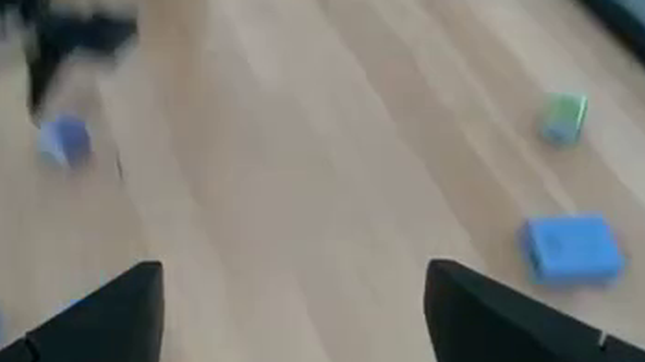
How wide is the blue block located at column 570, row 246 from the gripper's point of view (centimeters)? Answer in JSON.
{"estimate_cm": 6.2}
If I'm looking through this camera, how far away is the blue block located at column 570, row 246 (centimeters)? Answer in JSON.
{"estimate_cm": 42.5}
